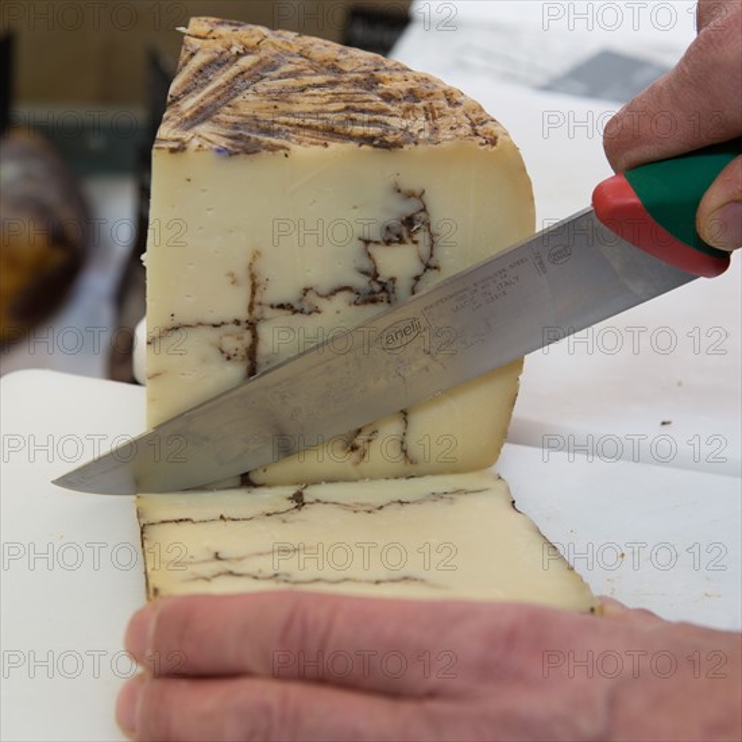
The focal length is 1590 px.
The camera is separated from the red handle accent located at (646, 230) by 53.0 cm.
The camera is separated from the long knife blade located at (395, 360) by 56.9 cm.
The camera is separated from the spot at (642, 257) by 54.5 cm.
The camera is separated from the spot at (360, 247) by 56.2 cm.
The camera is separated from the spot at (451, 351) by 57.2 cm.
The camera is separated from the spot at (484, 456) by 60.9 cm.
